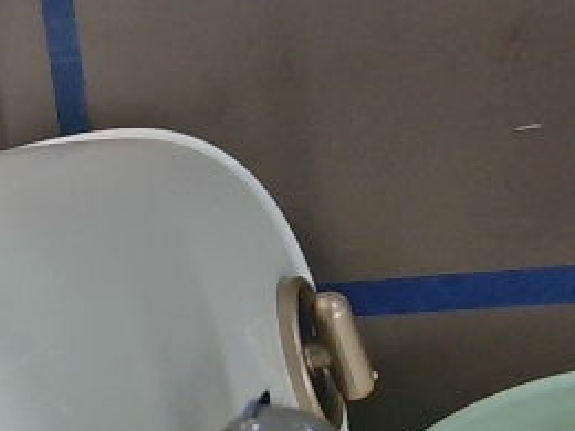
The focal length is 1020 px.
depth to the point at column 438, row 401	28.7 centimetres.
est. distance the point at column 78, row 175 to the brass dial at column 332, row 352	8.3 centimetres.
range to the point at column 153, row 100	29.3 centimetres.
